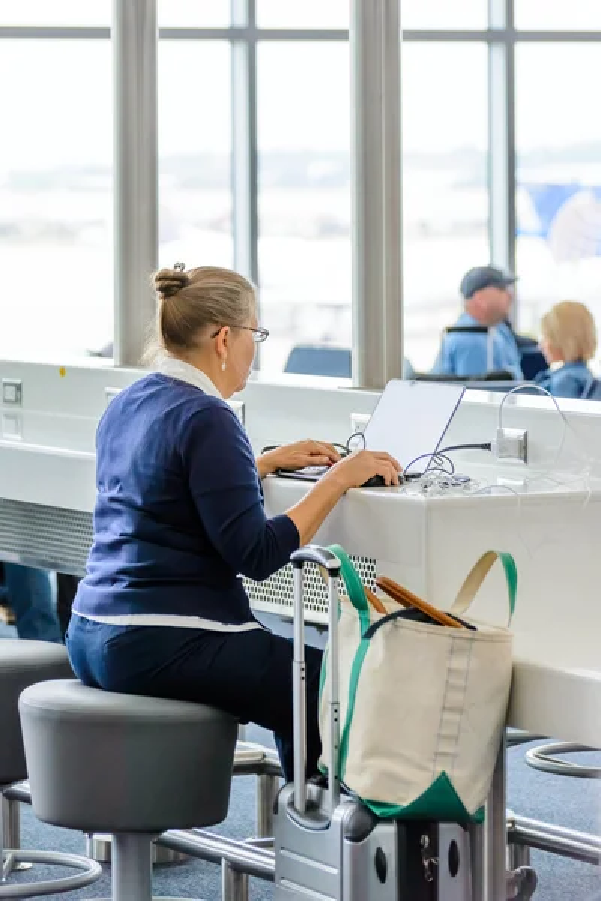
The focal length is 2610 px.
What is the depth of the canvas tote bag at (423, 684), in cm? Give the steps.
Endpoints: (476, 562), (476, 822)
Real span ~ 34.3 cm
Span in pixels = 822 - 562 = 260 px
Distance from the camera = focal length * real span / span in pixels = 2610 * 34.3 / 260 = 344.3 cm
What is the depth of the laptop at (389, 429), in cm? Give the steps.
Endpoints: (289, 473), (465, 389)
Real span ~ 33.4 cm
Span in pixels = sqrt((465 - 289)**2 + (473 - 389)**2) = 195 px
Distance from the camera = focal length * real span / span in pixels = 2610 * 33.4 / 195 = 447.0 cm
